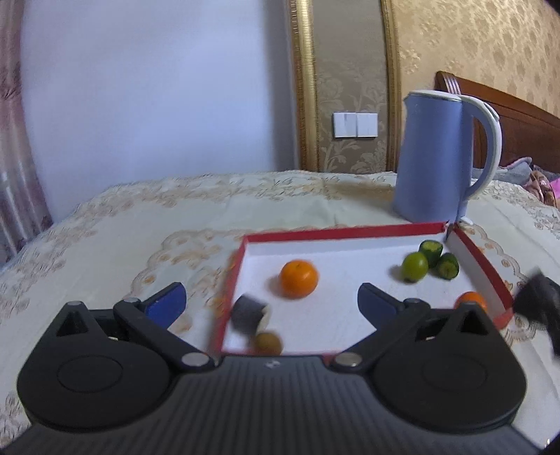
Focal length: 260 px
(1) Measure the straight-line distance from pixel (449, 268) to the small brown fruit at pixel (268, 343).
Solution: Just about 23.8 cm.
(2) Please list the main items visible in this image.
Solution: Tray, fruit, pitcher, patterned tablecloth, wall switch, black gripper
(3) 50 cm: is the red-rimmed tray at pixel (343, 231) farther than that from the camera?
Solution: Nope.
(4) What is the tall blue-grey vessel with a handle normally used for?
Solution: Holding and pouring liquids
(5) Depth ordering question: pixel (494, 200) in front of pixel (334, 37) relative to the camera?
Solution: Yep.
(6) Who is nearer to the camera, the small brown fruit at pixel (268, 343) or the blue kettle at pixel (432, 158)?
Solution: The small brown fruit, it seems.
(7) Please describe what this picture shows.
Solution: A black two-fingered gripper is positioned before a table with a patterned cover, on which a red-rimmed tray of assorted round, fruit-like items and a blue-grey pitcher stand.
